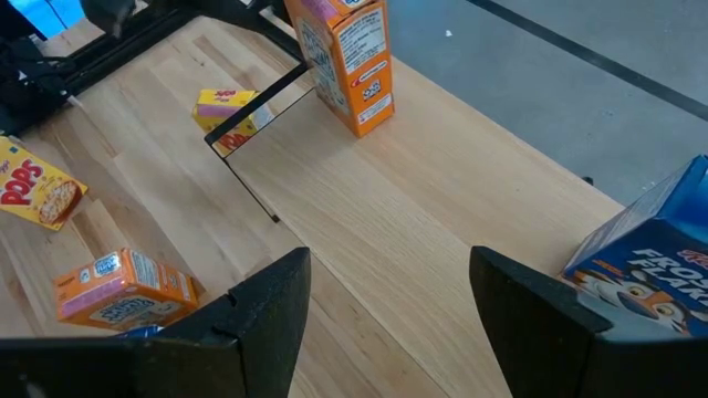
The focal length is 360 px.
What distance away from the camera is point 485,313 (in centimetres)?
9.4

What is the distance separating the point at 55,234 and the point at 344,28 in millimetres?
520

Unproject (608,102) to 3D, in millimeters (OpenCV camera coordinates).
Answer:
(1053, -414, 1511)

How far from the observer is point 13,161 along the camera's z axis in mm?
430

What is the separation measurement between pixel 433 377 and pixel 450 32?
187.8cm

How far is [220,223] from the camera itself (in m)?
0.475

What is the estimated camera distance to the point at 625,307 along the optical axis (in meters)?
0.211

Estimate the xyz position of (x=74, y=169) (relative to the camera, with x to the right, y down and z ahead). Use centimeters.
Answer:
(-43.7, -4.6, 54.2)

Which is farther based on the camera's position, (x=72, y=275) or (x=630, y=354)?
(x=72, y=275)

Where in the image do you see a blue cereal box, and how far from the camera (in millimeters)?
(653, 261), 169 millimeters

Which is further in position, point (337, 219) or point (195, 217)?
point (195, 217)

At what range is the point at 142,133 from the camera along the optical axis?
0.560 m

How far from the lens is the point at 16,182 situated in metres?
0.436

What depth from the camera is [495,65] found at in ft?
5.485

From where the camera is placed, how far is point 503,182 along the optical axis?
0.297 m

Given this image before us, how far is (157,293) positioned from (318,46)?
0.936ft

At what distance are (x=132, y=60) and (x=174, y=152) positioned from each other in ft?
0.802

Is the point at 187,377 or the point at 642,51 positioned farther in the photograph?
the point at 642,51
